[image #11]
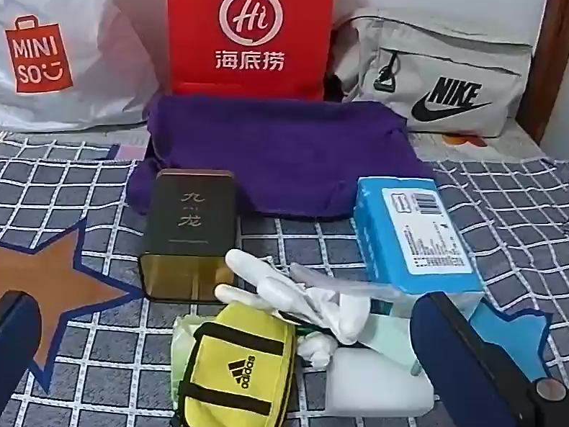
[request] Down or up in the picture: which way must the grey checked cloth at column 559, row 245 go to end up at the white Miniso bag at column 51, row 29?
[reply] up
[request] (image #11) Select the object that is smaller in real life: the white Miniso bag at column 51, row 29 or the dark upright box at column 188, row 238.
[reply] the dark upright box
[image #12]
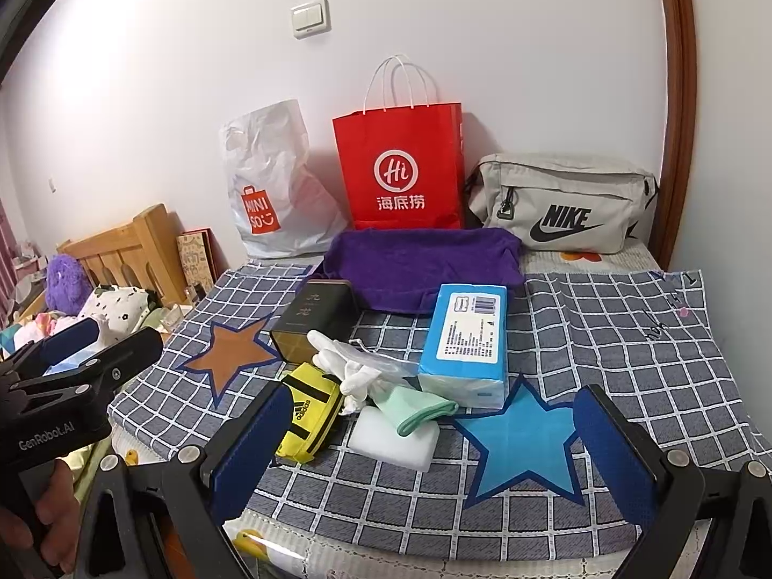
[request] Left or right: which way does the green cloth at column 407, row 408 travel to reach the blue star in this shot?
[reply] right
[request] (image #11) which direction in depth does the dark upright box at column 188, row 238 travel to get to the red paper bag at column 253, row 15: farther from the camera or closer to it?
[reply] farther
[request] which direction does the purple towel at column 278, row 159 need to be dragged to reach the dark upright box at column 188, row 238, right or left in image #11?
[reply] left
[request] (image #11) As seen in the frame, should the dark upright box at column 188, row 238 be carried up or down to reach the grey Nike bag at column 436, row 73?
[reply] up
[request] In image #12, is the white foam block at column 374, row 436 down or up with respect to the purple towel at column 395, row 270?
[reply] down
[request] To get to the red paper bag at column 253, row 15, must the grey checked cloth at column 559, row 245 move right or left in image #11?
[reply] left
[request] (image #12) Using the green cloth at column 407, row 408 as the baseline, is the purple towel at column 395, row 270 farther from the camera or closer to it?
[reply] farther
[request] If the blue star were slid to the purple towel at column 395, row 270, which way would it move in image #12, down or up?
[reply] up
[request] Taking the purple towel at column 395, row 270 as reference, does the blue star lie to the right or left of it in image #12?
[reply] right
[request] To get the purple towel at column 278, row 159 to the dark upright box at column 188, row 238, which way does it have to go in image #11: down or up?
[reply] down
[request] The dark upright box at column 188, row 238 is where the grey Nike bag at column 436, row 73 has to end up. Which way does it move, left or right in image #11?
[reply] left
